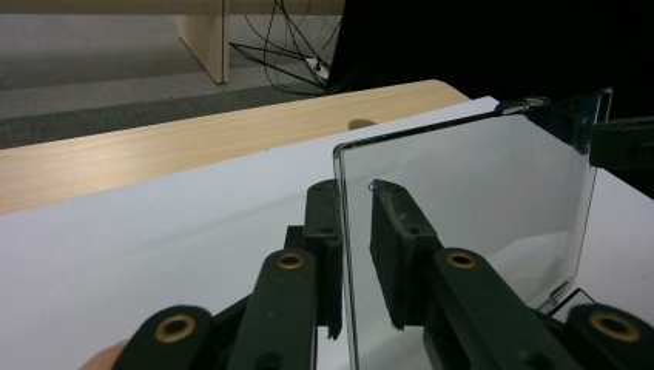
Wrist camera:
- does the lid at (469, 202) sit closer to the lens than the spot at (90, 70) does
Write 1 for yes and 0 for no.
= 1
- does the spot at (256, 17) sit closer to the lens than the spot at (230, 269) does
Write 1 for yes and 0 for no.
= 0
- does the spot at (532, 144) sit closer to the lens than the spot at (34, 67) does
Write 1 for yes and 0 for no.
= 1
- does the spot at (477, 196) sit closer to the lens than the spot at (276, 60) does
Write 1 for yes and 0 for no.
= 1
